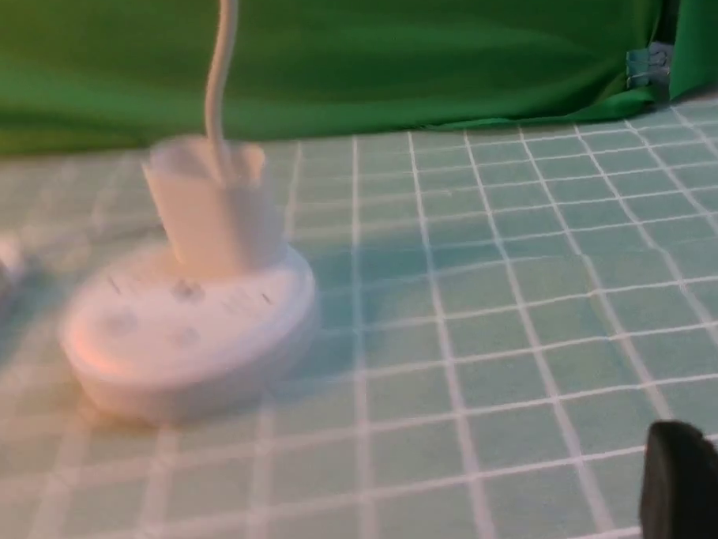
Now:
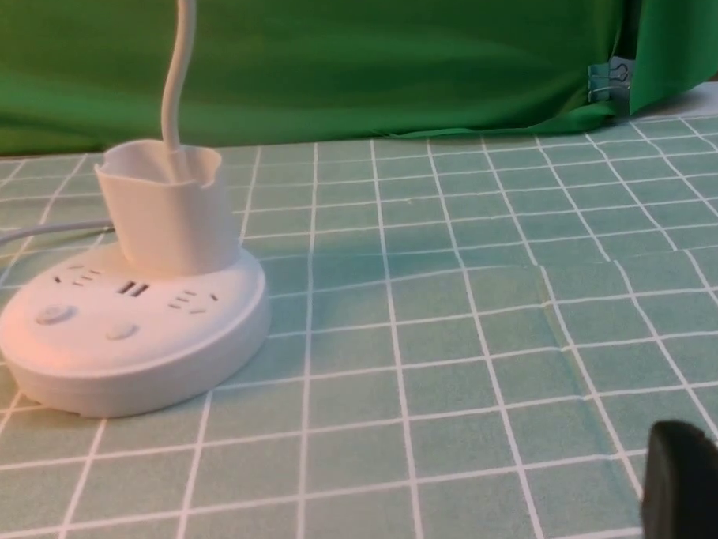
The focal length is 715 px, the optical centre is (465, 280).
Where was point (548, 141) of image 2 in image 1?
[587, 128]
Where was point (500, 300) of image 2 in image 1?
[545, 291]
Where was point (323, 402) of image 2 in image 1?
[378, 399]
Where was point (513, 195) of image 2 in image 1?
[553, 184]
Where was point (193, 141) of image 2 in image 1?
[232, 137]
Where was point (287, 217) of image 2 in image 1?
[329, 214]
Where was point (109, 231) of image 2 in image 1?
[154, 232]
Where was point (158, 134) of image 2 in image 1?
[200, 133]
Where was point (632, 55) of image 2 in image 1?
[671, 41]
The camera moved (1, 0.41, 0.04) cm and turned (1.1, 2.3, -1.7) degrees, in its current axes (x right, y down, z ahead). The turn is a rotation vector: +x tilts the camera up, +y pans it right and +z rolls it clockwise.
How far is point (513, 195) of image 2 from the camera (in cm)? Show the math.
Match in image 1: (553, 184)
Lens distortion: small
Without the rotation = (553, 184) rotated by (-1.1, -2.3, 1.7) degrees = (526, 201)
Disparity in x = 526 - 513 = 13 px
Pixels from centre = 526 - 465 = 61 px
Depth = (focal length × move right - pixels from centre × move ahead) / disparity = (715 × 1 - 61 × 0.04) / 13 = (715 - 2.44) / 13 = 712.56 / 13 = 54.8 cm
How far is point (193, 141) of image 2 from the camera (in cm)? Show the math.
Match in image 1: (232, 137)
Lens distortion: small
Without the rotation = (232, 137) rotated by (-1.1, -2.3, 1.7) degrees = (205, 142)
Disparity in x = 205 - 193 = 12 px
Pixels from centre = 205 - 465 = -260 px
Depth = (focal length × move right - pixels from centre × move ahead) / disparity = (715 × 1 - (-260) × 0.04) / 12 = (715 - (-10.4)) / 12 = 725.4 / 12 = 60.4 cm
